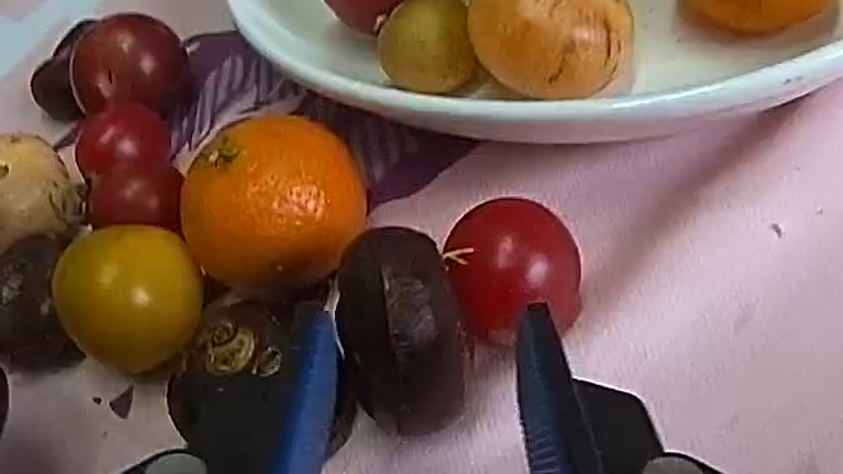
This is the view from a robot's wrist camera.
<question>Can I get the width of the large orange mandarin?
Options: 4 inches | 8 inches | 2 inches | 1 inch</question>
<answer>2 inches</answer>
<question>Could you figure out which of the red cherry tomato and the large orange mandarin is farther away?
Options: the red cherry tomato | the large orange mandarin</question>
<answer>the large orange mandarin</answer>
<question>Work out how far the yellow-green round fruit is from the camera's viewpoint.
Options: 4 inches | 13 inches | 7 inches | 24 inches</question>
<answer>7 inches</answer>
